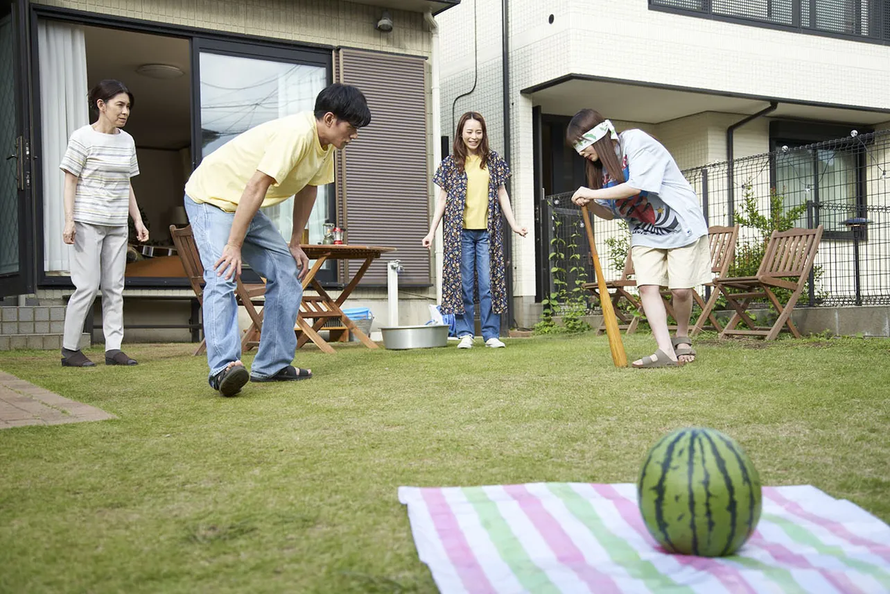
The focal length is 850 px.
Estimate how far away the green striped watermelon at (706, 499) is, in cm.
151.7
